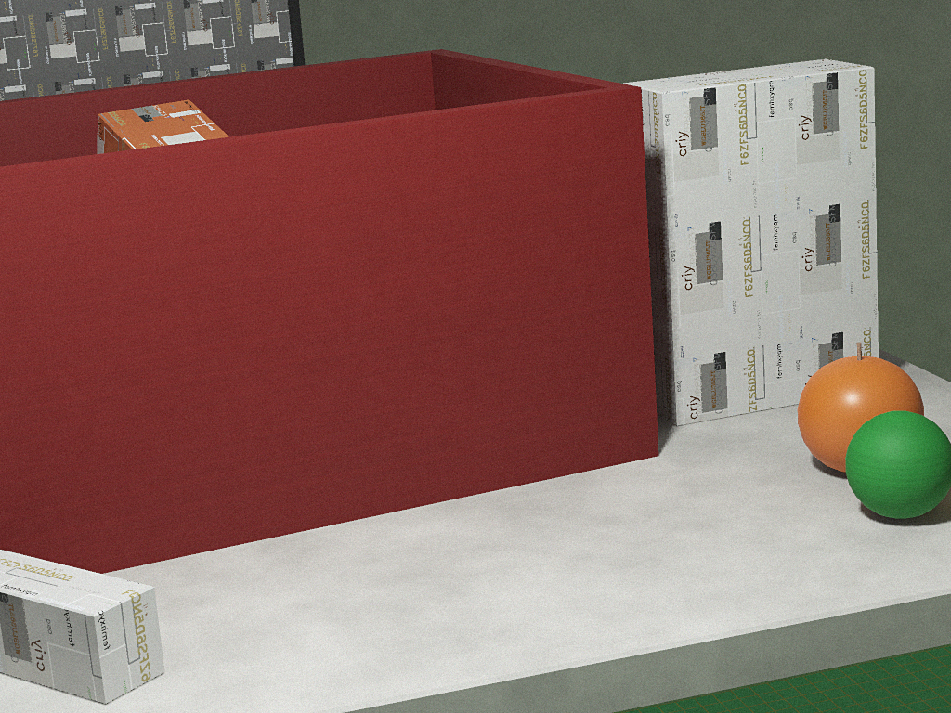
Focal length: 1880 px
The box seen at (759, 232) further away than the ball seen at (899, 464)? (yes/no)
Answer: yes
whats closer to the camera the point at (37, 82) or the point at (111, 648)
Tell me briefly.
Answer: I'd say the point at (111, 648).
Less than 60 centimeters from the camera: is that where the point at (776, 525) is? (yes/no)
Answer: no
